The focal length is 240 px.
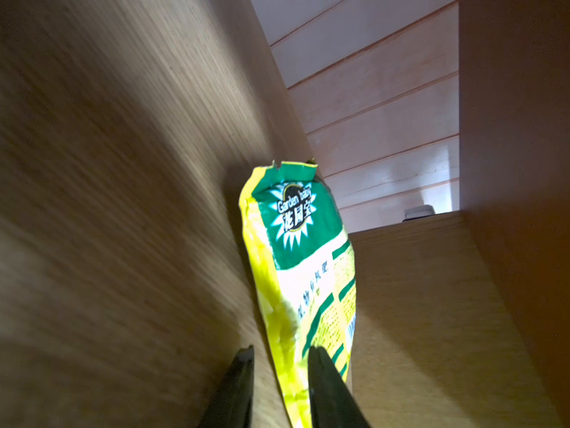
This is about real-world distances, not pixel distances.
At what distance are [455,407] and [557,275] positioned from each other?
0.126 m

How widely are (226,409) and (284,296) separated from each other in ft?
0.158

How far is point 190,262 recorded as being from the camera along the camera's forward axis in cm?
8.4

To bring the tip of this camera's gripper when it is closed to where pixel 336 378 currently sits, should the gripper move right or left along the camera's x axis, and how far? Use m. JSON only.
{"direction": "right", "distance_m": 0.017}

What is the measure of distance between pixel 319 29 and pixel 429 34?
125mm

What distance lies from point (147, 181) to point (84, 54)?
0.035 m

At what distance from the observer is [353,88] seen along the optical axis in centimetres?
32.4

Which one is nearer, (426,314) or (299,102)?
(426,314)

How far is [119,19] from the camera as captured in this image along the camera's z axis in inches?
3.09

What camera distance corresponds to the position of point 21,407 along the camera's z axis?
43 millimetres

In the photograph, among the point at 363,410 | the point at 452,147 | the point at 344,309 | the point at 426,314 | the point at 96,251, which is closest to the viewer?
the point at 96,251

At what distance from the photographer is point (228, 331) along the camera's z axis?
0.094 m

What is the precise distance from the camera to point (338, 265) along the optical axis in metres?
0.152

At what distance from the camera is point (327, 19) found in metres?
0.289

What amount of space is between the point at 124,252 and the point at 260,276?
0.174 ft

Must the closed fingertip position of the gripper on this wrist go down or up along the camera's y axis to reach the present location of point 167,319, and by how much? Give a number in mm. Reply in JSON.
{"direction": "up", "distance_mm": 22}

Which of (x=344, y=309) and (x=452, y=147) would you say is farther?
(x=452, y=147)

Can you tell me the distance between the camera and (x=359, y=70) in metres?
0.311

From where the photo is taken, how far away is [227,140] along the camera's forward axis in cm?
12.2

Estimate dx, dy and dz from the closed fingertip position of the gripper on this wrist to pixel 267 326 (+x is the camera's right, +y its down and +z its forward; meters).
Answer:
(-0.006, -0.005, 0.012)

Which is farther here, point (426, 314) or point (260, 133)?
point (426, 314)

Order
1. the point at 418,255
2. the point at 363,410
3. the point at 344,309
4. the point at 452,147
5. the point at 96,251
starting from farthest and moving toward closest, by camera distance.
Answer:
the point at 452,147 > the point at 418,255 > the point at 363,410 > the point at 344,309 > the point at 96,251

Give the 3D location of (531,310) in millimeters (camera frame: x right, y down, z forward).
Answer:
(184, 67, 181)

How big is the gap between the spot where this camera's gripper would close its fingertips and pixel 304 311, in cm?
2.5

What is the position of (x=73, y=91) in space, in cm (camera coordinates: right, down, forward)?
(-5.5, -3.0, 6.2)

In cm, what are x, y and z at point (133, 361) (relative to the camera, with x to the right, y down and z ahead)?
(-3.9, 3.6, 6.1)

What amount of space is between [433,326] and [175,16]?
0.299 m
